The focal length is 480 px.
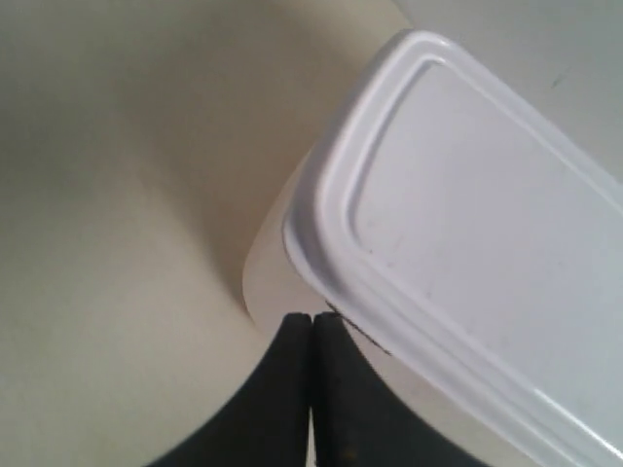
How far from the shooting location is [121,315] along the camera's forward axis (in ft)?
0.513

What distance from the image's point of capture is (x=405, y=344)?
0.126 meters

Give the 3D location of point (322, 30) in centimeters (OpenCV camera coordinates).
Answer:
(0.7, -10.3, 27.0)

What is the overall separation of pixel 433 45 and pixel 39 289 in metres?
0.166

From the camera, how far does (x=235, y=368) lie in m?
0.166

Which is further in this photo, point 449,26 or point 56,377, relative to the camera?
point 449,26

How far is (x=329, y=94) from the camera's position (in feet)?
0.818

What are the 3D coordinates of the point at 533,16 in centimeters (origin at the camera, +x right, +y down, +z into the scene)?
(12.0, -10.6, 25.9)

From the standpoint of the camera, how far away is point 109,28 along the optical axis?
0.203 meters

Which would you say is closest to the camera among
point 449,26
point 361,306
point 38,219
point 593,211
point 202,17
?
point 361,306

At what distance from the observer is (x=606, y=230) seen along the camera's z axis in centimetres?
19.2

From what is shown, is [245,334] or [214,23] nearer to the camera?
[245,334]

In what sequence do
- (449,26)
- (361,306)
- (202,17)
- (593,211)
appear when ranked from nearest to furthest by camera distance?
(361,306), (593,211), (202,17), (449,26)

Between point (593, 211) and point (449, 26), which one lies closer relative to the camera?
point (593, 211)

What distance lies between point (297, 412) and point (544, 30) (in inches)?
10.19

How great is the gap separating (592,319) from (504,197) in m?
0.050

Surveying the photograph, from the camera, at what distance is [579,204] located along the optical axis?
0.623 feet

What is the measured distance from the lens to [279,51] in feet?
0.806

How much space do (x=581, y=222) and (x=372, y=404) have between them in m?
0.147

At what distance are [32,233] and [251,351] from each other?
0.082 metres

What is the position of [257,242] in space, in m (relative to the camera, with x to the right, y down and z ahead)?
(-0.021, 0.011, 0.190)

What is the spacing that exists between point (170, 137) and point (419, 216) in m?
0.107

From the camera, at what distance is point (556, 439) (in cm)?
13.7
